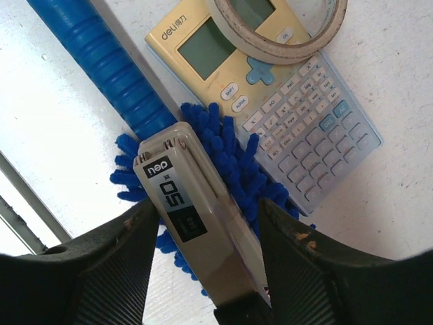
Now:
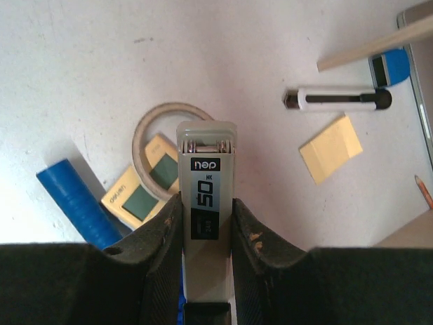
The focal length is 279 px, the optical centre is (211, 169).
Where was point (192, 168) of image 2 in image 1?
moved
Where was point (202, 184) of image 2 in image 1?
moved
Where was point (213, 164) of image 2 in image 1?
moved
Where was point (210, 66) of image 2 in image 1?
out of view
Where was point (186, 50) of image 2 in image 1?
out of view
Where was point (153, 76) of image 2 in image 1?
out of view
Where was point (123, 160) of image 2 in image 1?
out of view
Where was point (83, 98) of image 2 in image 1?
out of view
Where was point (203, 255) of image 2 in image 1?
moved
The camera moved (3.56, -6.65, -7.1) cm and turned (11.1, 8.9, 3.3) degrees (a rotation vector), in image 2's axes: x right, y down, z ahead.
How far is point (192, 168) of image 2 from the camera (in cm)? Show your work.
In image 1: it moved, so can't triangulate
Depth ≈ 11.8 cm
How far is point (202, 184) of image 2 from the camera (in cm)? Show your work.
In image 1: it moved, so can't triangulate
Depth ≈ 12.0 cm
